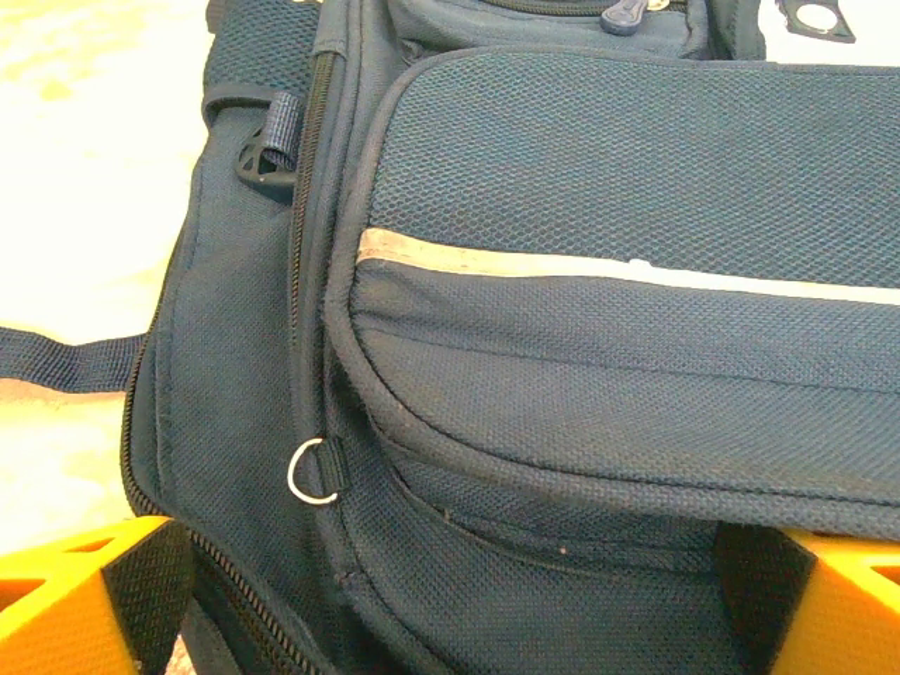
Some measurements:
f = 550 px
Prompt: Give the depth of the student bag at pixel (605, 350) relative to the camera. (in centimeters) Digits only.
Response: 10.5

Prompt: Is the student bag at pixel (605, 350) sitting left or right of the fingertips?
Response: right

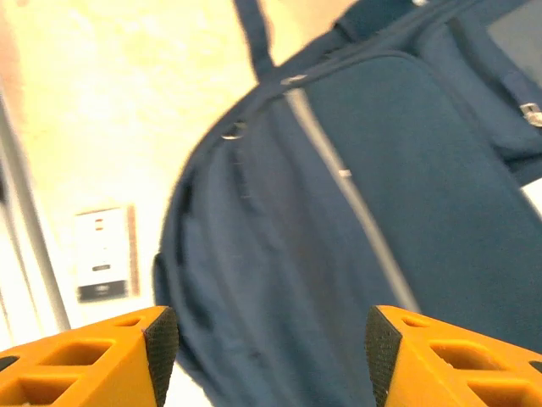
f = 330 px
Prompt: Give the depth of the blue fabric at pixel (339, 254) relative to the camera. (in centimeters) Digits only.
Response: 19.5

Prompt: Is the blue fabric at pixel (339, 254) sitting left or right of the fingertips?
Response: right

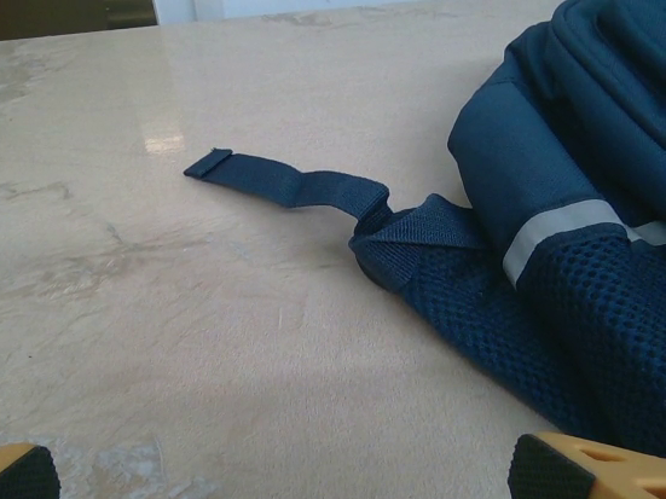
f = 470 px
Prompt: Give the depth of the loose strap at pixel (279, 184) relative to the camera. (in centimeters) Digits only.
Response: 23.4

